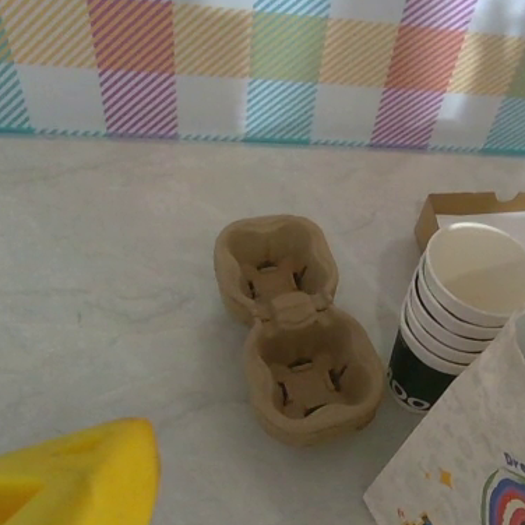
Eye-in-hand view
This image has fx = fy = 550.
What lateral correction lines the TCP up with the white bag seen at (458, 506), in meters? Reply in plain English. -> The lateral shift required before the jaws line up with the white bag seen at (458, 506) is 0.062 m right.
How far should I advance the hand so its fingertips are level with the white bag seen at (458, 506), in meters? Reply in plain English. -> Only counting the approach direction, the white bag seen at (458, 506) is forward of the fingertip plane by 0.139 m.
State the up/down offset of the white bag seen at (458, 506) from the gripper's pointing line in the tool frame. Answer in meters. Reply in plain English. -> In the wrist camera image, the vertical offset of the white bag seen at (458, 506) from the gripper's pointing line is 0.192 m down.
